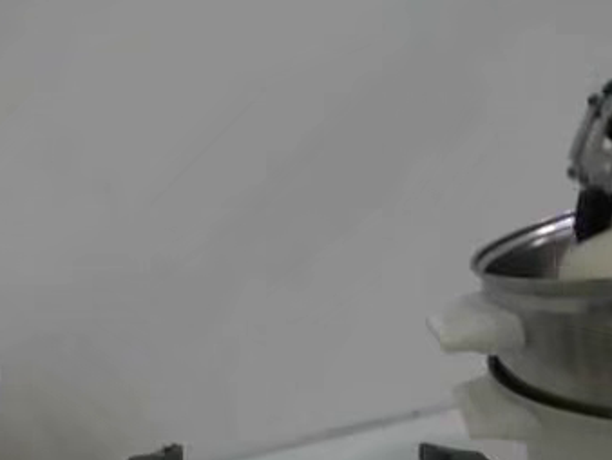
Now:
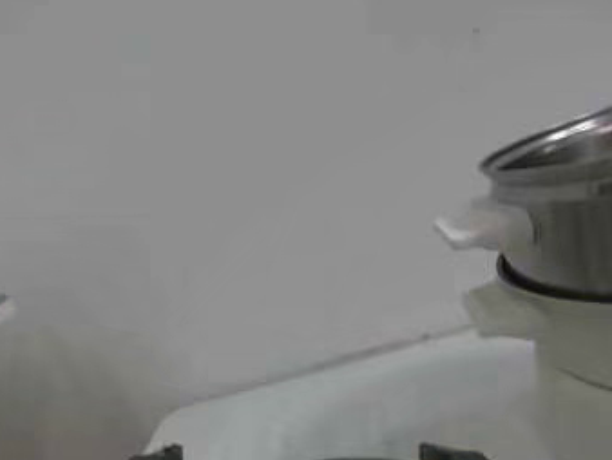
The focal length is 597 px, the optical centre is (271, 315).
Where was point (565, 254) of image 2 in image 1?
[557, 364]
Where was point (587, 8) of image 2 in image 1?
[572, 102]
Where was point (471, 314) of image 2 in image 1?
[462, 411]
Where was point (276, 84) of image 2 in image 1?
[270, 162]
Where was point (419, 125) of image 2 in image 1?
[409, 207]
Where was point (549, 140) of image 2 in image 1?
[537, 233]
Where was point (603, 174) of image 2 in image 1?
[593, 293]
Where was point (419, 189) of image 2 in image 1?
[409, 268]
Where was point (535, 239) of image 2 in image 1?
[526, 345]
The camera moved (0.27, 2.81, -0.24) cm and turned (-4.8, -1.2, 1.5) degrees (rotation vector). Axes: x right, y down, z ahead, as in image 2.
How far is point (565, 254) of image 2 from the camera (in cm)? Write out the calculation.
Same point in image 1: (557, 364)
Lens distortion: small
Without the rotation = (557, 364) rotated by (4.8, 1.2, -1.5) degrees = (572, 306)
Disparity in y = 306 - 254 = 52 px
Pixels from centre = 306 - 315 = -9 px
Depth = (focal length * move down - pixels from centre * move ahead) / disparity = (597 * 2.81 - (-9) * (-0.24)) / 52 = (1677.57 - 2.16) / 52 = 1675.41 / 52 = 32.2 cm
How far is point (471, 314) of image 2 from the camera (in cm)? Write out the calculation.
Same point in image 1: (462, 411)
Lens distortion: small
Without the rotation = (462, 411) rotated by (4.8, 1.2, -1.5) degrees = (476, 356)
Disparity in y = 356 - 314 = 42 px
Pixels from centre = 356 - 315 = 41 px
Depth = (focal length * move down - pixels from centre * move ahead) / disparity = (597 * 2.81 - 41 * (-0.24)) / 42 = (1677.57 - (-9.84)) / 42 = 1687.41 / 42 = 40.2 cm
